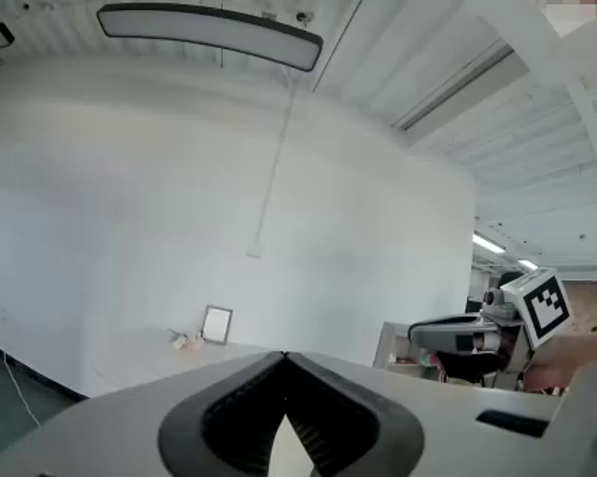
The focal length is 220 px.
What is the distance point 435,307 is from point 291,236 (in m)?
1.429

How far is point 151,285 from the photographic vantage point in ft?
3.659

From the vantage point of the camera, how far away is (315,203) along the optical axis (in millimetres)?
1461

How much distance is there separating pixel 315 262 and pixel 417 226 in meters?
0.960

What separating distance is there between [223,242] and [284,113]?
1.019 meters

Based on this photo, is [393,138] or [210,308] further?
[393,138]

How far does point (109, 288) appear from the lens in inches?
40.74

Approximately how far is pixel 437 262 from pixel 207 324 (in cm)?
186.9

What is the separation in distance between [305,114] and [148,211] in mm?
1281

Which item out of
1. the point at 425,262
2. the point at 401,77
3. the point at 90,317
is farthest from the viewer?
the point at 425,262

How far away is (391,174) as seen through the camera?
1682 millimetres

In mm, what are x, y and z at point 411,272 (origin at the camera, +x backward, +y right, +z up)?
(-1643, 909, -269)

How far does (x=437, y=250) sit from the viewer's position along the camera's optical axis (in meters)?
1.757

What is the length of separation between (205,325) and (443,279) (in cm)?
193.5

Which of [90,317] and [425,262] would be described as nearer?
[90,317]

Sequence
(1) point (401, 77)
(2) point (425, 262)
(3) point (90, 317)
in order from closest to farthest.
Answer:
(3) point (90, 317) → (1) point (401, 77) → (2) point (425, 262)

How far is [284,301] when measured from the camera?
1329 millimetres

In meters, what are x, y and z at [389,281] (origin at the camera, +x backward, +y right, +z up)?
(-1.572, 0.691, -0.320)

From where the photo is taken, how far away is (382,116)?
169.0 cm

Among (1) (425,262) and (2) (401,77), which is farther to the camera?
(1) (425,262)

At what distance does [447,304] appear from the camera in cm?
174.4

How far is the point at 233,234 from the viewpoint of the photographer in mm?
1287

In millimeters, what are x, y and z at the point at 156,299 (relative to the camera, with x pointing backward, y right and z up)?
(-1115, -833, -361)
